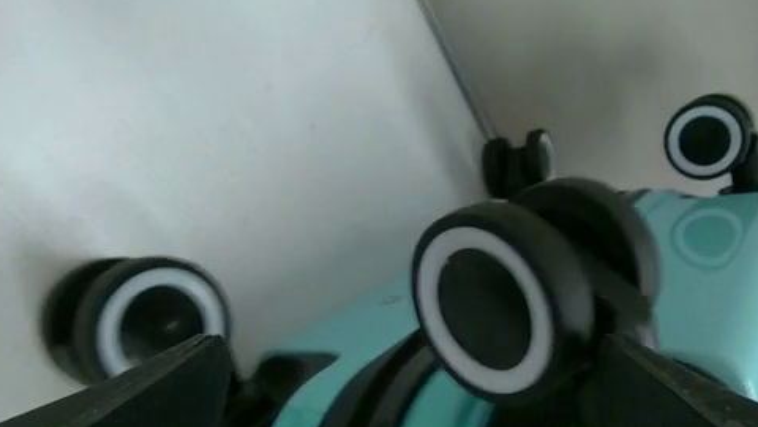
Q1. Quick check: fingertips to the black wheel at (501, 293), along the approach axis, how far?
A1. ~0.7 centimetres

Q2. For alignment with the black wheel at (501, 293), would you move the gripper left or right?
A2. right

